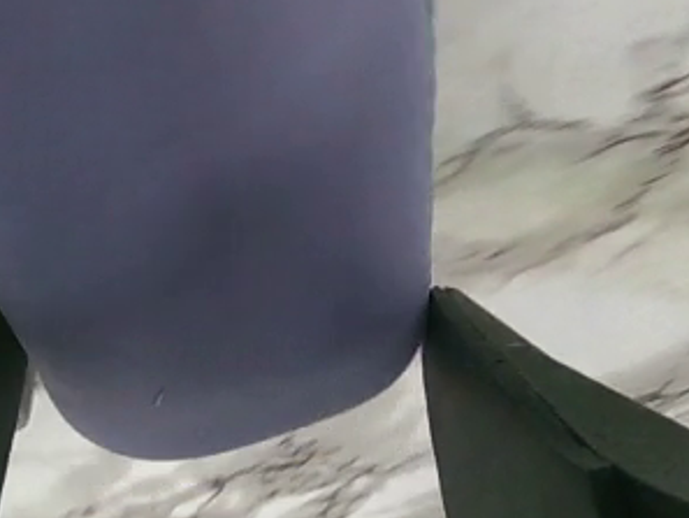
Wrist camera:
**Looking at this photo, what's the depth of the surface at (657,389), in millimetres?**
254 millimetres, roughly.

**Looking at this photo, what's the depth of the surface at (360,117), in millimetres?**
140 millimetres, roughly.

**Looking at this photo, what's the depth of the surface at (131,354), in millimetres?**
152 millimetres, roughly.

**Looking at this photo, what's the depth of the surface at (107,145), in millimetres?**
127 millimetres, roughly.

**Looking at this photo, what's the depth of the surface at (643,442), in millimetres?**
88 millimetres, roughly.

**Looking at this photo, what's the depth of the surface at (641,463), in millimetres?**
81 millimetres, roughly.

